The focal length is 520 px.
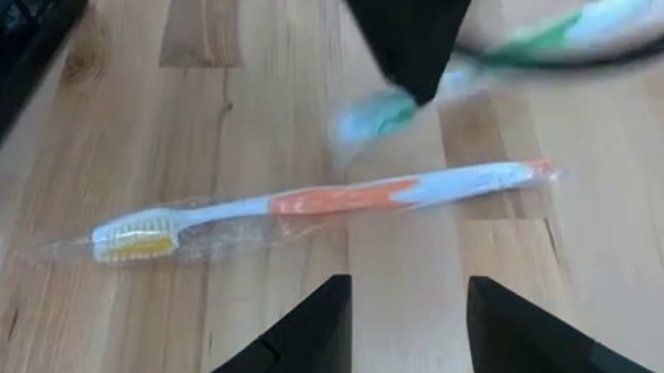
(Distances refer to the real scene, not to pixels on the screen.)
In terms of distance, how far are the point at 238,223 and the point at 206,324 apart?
42 millimetres

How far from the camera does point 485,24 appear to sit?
26.9 centimetres

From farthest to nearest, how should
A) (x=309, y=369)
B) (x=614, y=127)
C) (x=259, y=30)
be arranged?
(x=259, y=30) > (x=614, y=127) > (x=309, y=369)

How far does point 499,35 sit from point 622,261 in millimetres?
130

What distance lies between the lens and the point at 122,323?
0.614 ft

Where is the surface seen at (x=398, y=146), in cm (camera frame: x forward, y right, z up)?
(22.7, 3.0, 1.7)

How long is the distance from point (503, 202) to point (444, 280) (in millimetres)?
44

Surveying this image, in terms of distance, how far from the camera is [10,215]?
21.0cm

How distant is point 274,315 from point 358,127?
3.39 inches

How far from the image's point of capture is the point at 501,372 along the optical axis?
8.2cm

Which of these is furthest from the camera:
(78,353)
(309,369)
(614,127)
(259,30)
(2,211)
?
(259,30)

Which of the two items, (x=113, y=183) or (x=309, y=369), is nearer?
(x=309, y=369)

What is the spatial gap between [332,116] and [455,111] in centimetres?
5.7

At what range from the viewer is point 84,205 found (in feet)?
0.697

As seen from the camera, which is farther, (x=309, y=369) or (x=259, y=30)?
(x=259, y=30)

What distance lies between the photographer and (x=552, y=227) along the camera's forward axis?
206mm

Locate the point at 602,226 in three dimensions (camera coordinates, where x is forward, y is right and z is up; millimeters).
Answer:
(207, 113, -16)

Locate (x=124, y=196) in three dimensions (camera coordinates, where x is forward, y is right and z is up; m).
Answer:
(0.215, -0.084, -0.004)

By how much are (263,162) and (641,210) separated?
6.36 inches

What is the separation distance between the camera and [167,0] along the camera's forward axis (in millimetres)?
276

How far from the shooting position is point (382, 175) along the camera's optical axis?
21.9 cm

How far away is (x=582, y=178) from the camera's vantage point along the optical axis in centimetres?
21.9
